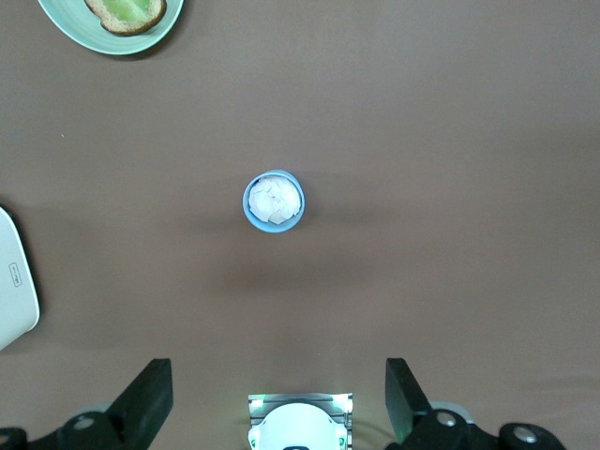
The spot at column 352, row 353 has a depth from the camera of 0.651 m.
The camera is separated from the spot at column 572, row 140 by 0.543 m.
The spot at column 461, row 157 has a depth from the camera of 0.550 m.
